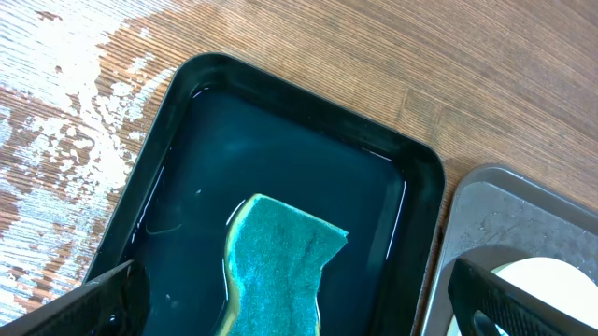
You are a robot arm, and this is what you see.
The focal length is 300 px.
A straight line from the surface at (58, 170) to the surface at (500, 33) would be 0.394 m long.
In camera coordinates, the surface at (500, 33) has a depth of 0.302 m.
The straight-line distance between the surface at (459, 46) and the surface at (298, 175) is 0.204 m.
